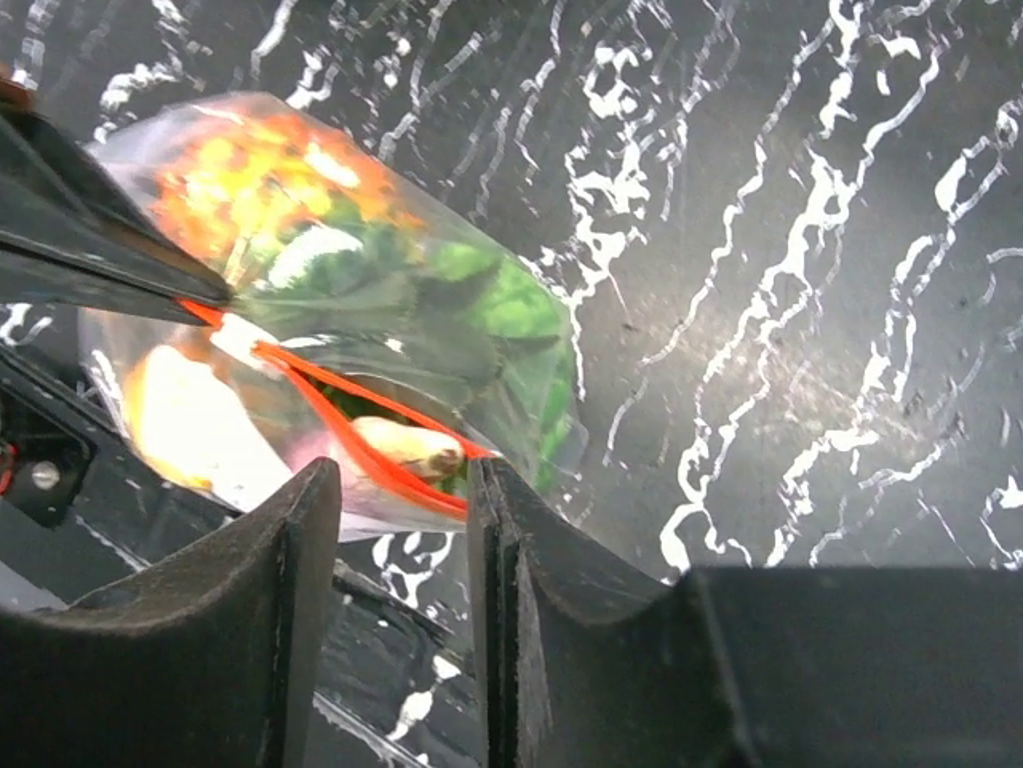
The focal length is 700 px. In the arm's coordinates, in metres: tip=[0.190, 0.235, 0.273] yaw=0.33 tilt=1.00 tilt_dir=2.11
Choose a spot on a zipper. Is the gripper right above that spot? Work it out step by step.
Zipper: at (376, 461)
Going straight down, the gripper lands at: (448, 466)
Error right in the picture ≈ -0.015 m
Error up in the picture ≈ 0.001 m
Picture right, in the arm's axes = (cos(yaw), sin(yaw)) = (cos(0.33), sin(0.33)) = (0.946, 0.324)
Picture up, in the arm's axes = (-sin(yaw), cos(yaw)) = (-0.324, 0.946)
Move = error right × picture right + error up × picture up = -0.015 × (0.946, 0.324) + 0.001 × (-0.324, 0.946) = (-0.015, -0.004) m
Target = tip + move = (0.190, 0.235) + (-0.015, -0.004) = (0.175, 0.231) m
Length of the move = √((-0.015)² + (-0.004)²) = 0.016 m
Lined up (within 0.02 m)? 0.016 < 0.02, so yes
